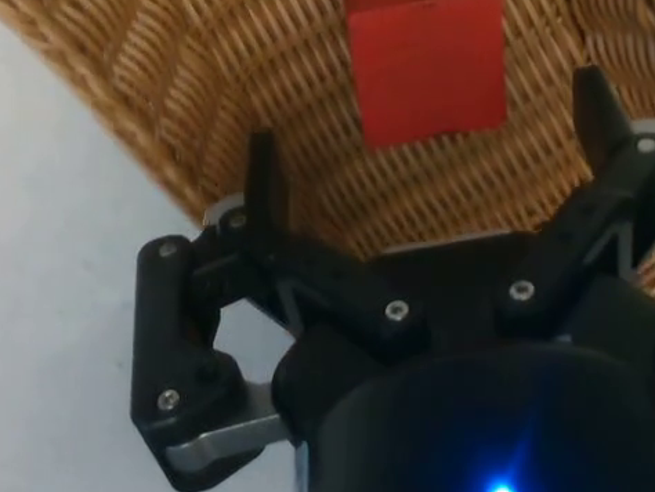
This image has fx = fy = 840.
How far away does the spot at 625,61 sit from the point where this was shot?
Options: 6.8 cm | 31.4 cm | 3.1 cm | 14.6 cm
31.4 cm

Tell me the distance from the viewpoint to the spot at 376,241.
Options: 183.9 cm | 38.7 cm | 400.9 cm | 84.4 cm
38.7 cm

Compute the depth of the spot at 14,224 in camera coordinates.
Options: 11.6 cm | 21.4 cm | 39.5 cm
39.5 cm

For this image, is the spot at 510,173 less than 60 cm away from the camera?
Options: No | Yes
Yes

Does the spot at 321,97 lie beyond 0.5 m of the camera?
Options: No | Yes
No

